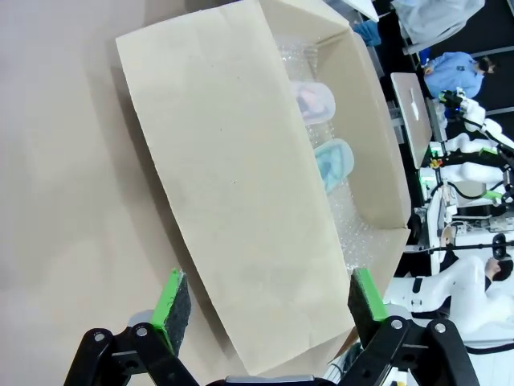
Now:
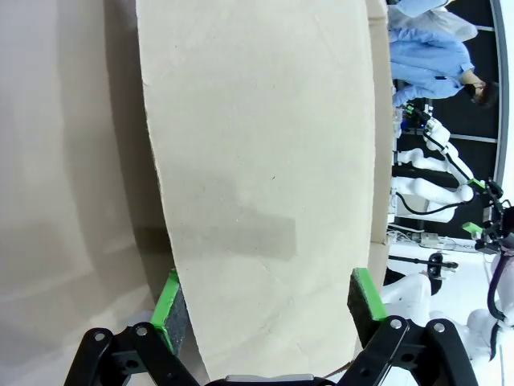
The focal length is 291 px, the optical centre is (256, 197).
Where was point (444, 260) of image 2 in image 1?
[507, 240]
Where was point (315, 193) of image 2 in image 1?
[268, 185]
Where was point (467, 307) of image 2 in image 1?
out of view
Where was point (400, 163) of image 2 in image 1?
[449, 152]
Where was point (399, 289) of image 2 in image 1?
[452, 273]
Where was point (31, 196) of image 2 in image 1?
[99, 212]
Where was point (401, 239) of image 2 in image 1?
[471, 229]
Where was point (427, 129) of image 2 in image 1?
[462, 112]
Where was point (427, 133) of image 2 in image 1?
[463, 115]
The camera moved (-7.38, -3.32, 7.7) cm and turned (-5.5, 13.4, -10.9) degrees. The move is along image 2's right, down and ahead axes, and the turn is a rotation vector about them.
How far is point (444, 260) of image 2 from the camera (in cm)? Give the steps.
Match in image 1: (507, 240)
Lens distortion: too large to triangulate
Depth by eye ≈ 165.9 cm
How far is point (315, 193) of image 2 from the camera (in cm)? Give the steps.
Match in image 1: (268, 185)
Lens distortion: small
With the camera's turn undone = (268, 185) rotated by (5.5, -13.4, 10.9) degrees = (204, 152)
Shift in x = 204 − 315 = -111 px
Pixels from centre = 204 − 256 = -52 px
Depth = (focal length × move right − pixels from centre × move ahead) / shift = (291 × (-7.38) − (-52) × 7.7) / (-111) = (-2147.58 − (-400.4)) / (-111) = -1747.18 / (-111) = 15.7 cm
